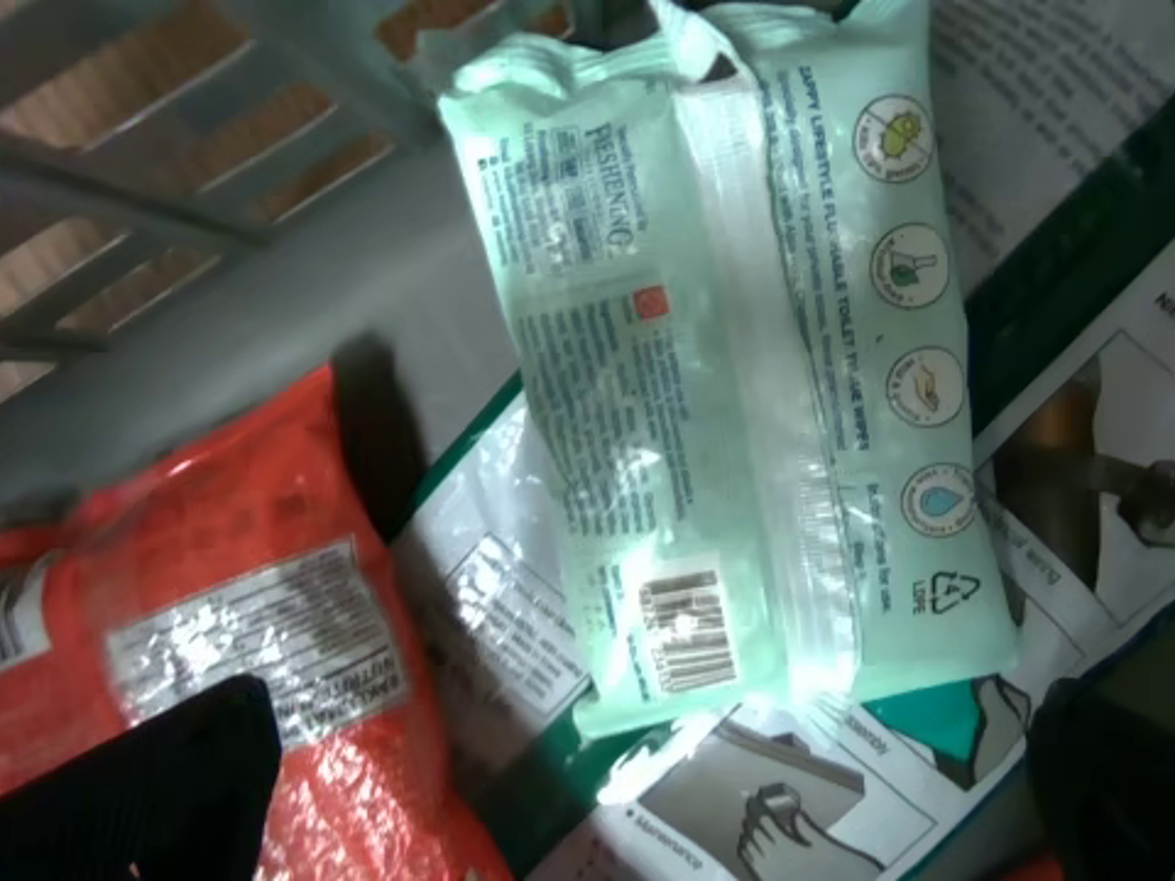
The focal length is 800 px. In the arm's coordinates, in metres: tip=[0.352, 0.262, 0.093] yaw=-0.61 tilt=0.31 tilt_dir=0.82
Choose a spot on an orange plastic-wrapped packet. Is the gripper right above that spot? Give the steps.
Orange plastic-wrapped packet: at (219, 578)
Spot straight below the gripper: (631, 608)
Gap right in the image ≈ -0.068 m
Gap up in the image ≈ 0.003 m
Image right, in the arm's axes = (cos(yaw), sin(yaw)) = (cos(-0.61), sin(-0.61)) = (0.820, -0.573)
Image up, in the arm's axes = (-sin(yaw), cos(yaw)) = (0.573, 0.820)
Move = gap right · image right + gap up · image up = -0.068 · (0.820, -0.573) + 0.003 · (0.573, 0.820) = (-0.054, 0.041) m
Goal = tip + move = (0.352, 0.262) + (-0.054, 0.041) = (0.298, 0.303) m
Distance to move = √((-0.054)² + 0.041²) = 0.068 m
Lined up (within 0.02 m)? 0.068 ≥ 0.02, so no
